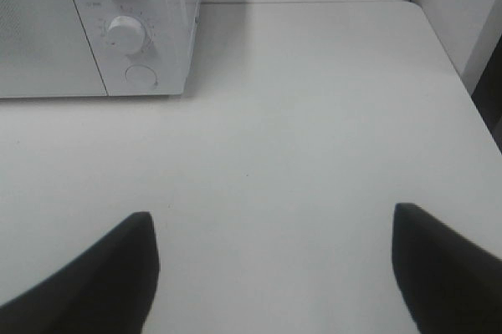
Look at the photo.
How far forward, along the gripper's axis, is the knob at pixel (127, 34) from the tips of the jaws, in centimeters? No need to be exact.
Along the gripper's pointing direction, the knob at pixel (127, 34) lies ahead of the fingertips by 35 cm.

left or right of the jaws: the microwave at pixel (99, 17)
Relative to the gripper, the microwave at pixel (99, 17) is on the left.

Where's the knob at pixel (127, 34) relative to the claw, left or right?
To line up with the knob at pixel (127, 34), the gripper must shift left.

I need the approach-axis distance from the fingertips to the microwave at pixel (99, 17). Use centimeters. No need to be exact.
To be level with the microwave at pixel (99, 17), the gripper must still advance 36 cm.

